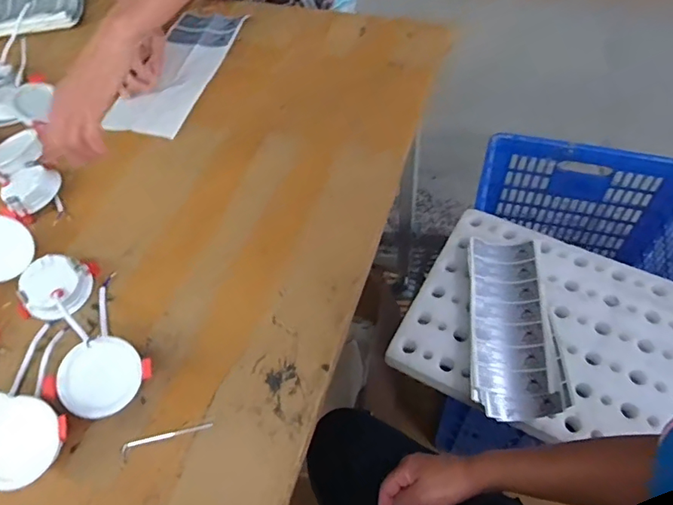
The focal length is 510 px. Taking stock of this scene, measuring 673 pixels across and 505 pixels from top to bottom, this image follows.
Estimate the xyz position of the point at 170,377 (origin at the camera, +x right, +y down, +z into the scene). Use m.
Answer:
(-0.164, 0.124, 0.509)

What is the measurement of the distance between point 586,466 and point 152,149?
0.624m

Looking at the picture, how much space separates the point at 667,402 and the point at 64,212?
2.987 ft

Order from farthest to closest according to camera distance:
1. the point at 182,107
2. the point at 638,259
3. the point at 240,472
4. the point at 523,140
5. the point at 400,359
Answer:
the point at 638,259 → the point at 523,140 → the point at 400,359 → the point at 182,107 → the point at 240,472

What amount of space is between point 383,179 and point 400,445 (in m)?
0.350

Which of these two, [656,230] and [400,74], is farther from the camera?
[656,230]

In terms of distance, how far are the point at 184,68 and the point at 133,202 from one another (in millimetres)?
265

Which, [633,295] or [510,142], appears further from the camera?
[510,142]

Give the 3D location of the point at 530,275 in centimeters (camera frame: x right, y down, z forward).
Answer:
(35.0, 4.1, 90.5)

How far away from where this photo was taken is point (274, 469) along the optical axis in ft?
1.476

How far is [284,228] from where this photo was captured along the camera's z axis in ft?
1.968

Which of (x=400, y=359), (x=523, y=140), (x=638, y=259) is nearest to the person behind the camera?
(x=400, y=359)

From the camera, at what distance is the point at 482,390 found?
0.784m

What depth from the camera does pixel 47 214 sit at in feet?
2.116

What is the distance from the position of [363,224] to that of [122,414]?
31.9 centimetres

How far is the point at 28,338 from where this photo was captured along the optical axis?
54.9 cm

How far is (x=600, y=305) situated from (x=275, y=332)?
2.053 ft

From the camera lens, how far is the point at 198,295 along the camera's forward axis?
56.5 centimetres

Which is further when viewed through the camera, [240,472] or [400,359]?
[400,359]

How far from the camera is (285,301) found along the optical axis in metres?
0.552

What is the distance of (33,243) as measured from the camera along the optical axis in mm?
592

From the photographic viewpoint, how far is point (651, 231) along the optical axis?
4.151 feet

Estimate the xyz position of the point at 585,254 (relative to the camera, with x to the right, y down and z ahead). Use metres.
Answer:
(0.465, 0.003, 0.932)
